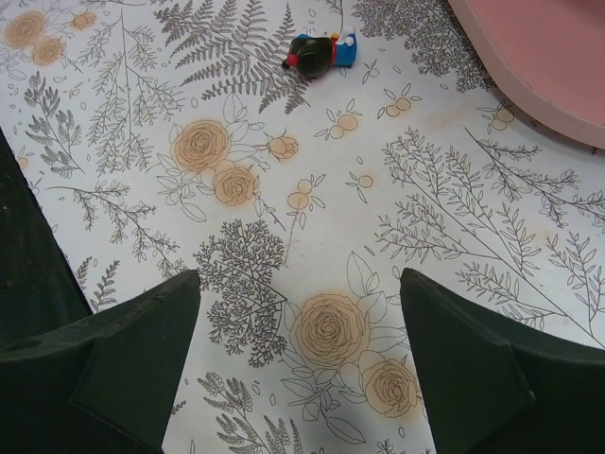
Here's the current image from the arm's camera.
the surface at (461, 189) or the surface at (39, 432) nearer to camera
surface at (39, 432)
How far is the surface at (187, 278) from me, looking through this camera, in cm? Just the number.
13.6
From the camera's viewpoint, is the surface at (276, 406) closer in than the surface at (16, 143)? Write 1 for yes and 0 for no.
1
